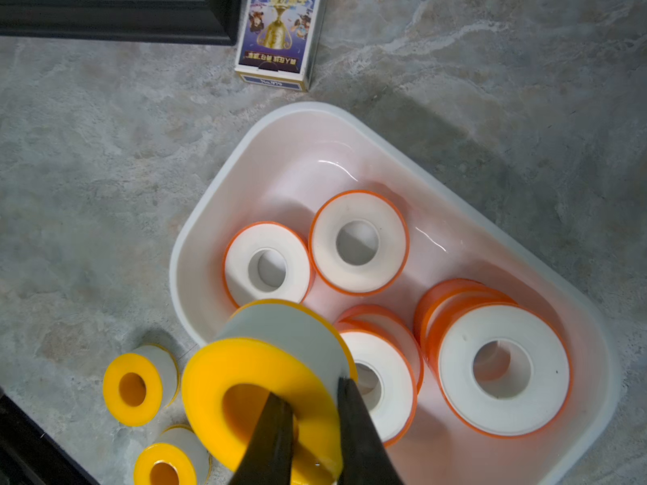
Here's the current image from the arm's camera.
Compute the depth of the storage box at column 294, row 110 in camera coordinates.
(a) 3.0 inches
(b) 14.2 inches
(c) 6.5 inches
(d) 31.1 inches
(c) 6.5 inches
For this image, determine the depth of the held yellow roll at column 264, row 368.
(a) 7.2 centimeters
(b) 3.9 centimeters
(a) 7.2 centimeters
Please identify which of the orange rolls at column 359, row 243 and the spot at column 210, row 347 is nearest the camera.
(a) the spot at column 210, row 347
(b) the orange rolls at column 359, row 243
(a) the spot at column 210, row 347
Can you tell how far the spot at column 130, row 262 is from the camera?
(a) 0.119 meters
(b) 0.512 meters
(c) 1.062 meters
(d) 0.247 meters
(d) 0.247 meters
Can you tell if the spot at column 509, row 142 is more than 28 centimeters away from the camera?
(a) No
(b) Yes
(a) No
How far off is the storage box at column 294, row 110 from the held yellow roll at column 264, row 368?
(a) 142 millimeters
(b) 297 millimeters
(a) 142 millimeters
